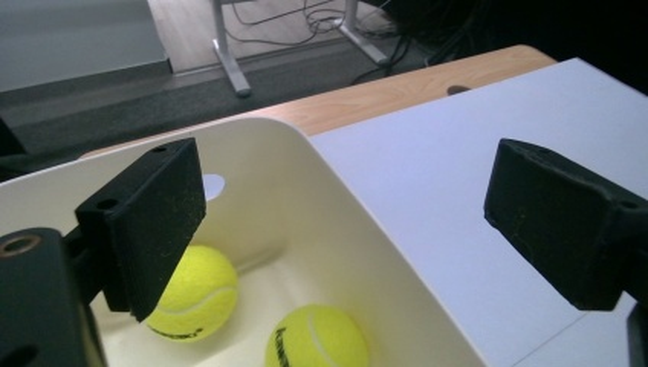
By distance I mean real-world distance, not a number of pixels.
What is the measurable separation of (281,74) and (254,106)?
0.307m

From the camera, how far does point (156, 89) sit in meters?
1.535

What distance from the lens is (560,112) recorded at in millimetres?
483

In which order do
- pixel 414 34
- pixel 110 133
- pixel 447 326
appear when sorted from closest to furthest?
pixel 447 326
pixel 110 133
pixel 414 34

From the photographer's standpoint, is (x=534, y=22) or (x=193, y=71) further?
(x=193, y=71)

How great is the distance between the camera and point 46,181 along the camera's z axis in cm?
16.6

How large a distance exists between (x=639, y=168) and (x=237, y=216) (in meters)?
0.495

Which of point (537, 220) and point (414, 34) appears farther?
point (414, 34)

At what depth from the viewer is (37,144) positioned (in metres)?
1.260

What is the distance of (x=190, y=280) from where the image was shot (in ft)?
0.662

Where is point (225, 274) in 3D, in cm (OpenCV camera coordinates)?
(-6.5, 6.1, 22.0)

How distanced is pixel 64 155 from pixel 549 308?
1.523 metres

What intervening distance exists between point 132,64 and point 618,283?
1.851m

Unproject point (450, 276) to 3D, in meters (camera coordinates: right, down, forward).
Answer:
(0.115, 0.083, 0.296)

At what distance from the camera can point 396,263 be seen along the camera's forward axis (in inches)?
5.96

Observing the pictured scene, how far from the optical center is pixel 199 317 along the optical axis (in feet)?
0.671

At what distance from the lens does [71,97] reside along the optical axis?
1454mm

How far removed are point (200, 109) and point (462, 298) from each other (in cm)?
142.1

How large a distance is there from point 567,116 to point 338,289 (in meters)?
0.456

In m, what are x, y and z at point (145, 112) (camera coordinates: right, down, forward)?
(-0.763, -0.305, 1.423)

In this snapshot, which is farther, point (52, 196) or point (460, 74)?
point (460, 74)

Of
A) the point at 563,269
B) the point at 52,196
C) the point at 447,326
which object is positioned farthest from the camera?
the point at 52,196

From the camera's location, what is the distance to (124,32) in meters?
1.448
